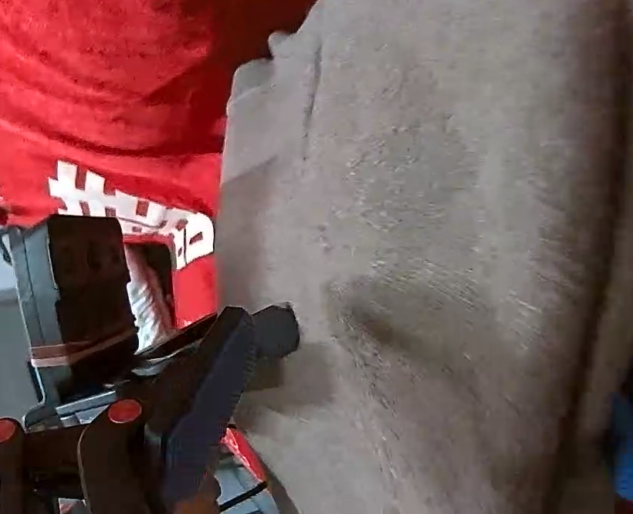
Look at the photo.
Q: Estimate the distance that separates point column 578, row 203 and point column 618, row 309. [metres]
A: The direct distance between point column 578, row 203 and point column 618, row 309 works out to 0.025 m.
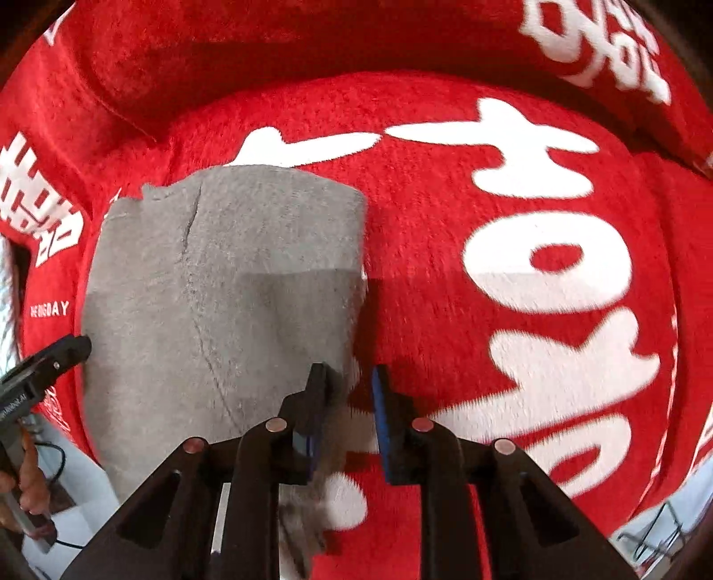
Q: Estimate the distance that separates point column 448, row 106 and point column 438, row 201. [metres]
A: The direct distance between point column 448, row 106 and point column 438, row 201 works out to 0.100 m.
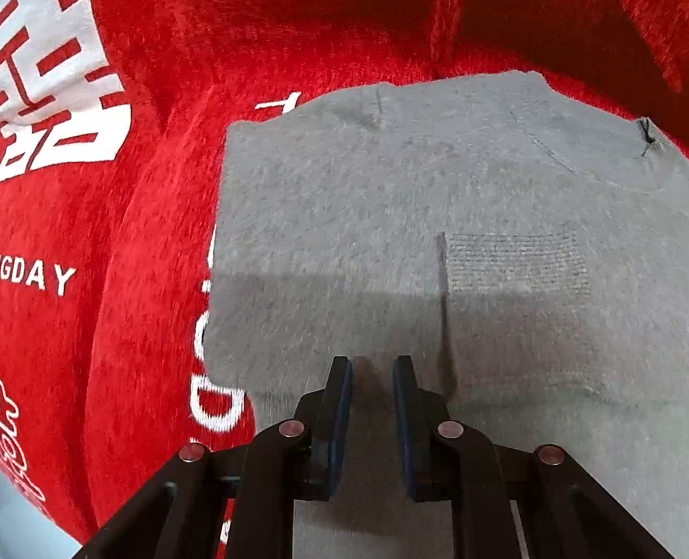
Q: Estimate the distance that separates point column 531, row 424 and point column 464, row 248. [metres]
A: The direct distance between point column 531, row 424 and point column 464, row 248 works out to 0.092 m.
